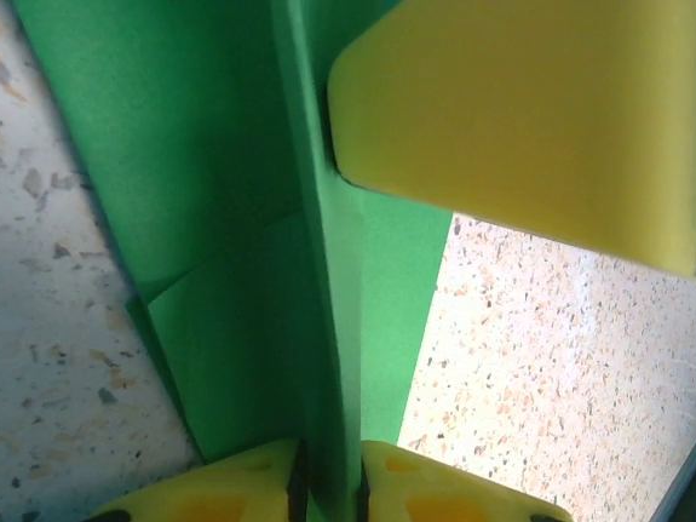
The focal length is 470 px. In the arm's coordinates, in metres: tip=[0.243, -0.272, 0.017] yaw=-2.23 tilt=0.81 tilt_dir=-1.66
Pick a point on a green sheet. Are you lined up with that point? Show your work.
Green sheet: pixel (282, 277)
Spot straight below the gripper: (328, 463)
Offset right in the picture ≈ -0.010 m
Offset up in the picture ≈ 0.037 m
Picture right, in the arm's axes = (cos(yaw), sin(yaw)) = (cos(-2.23), sin(-2.23)) = (-0.612, -0.790)
Picture up, in the arm's axes = (-sin(yaw), cos(yaw)) = (0.790, -0.612)
Move = offset right * picture right + offset up * picture up = -0.010 * (-0.612, -0.790) + 0.037 * (0.790, -0.612) = (0.035, -0.015) m
Target = tip + move = (0.243, -0.272) + (0.035, -0.015) = (0.278, -0.287) m
Length of the move = sqrt(0.035^2 + (-0.015)^2) = 0.038 m
Lined up (within 0.02 m)? 0.038 >= 0.02, so no
